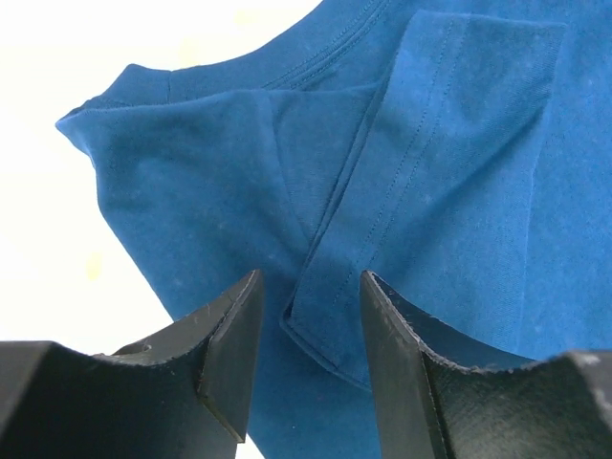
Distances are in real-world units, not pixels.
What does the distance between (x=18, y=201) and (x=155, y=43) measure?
3.74 inches

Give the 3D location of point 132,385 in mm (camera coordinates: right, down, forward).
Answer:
(-23, 19, 47)

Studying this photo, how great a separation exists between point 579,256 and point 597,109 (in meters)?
0.07

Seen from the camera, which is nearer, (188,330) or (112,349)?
(188,330)

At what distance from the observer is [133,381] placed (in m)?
0.04

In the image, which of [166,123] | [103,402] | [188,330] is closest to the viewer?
[103,402]

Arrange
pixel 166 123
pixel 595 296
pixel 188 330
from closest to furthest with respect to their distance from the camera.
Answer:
pixel 188 330 → pixel 166 123 → pixel 595 296

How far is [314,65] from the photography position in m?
0.17

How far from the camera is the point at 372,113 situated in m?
0.17

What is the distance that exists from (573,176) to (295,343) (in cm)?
15.4

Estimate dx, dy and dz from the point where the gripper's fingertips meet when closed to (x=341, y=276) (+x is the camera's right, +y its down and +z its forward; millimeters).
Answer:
(13, 0, 13)

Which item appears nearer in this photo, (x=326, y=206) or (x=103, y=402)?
(x=103, y=402)

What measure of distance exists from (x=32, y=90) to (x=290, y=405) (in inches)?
7.26

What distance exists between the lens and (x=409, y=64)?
15.9 centimetres

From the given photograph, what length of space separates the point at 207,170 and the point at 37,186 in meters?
0.08

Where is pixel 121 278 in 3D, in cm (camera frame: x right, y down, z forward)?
(-8.7, 2.0, 16.9)

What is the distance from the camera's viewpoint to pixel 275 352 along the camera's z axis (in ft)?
0.54

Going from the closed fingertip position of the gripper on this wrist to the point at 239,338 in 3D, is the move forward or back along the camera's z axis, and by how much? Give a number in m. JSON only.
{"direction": "back", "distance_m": 0.048}

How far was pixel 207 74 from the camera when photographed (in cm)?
17.4

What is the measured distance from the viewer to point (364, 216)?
16.7 centimetres

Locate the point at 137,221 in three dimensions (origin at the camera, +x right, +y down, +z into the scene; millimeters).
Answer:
(-76, -6, 161)

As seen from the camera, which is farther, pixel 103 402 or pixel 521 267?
pixel 521 267

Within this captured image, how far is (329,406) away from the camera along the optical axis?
0.558ft

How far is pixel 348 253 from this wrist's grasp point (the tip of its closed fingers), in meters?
0.03

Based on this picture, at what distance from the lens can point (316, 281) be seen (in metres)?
0.16

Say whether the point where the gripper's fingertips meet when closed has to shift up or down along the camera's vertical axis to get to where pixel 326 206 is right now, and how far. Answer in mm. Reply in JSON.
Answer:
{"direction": "up", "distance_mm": 31}

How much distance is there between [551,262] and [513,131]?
0.217ft
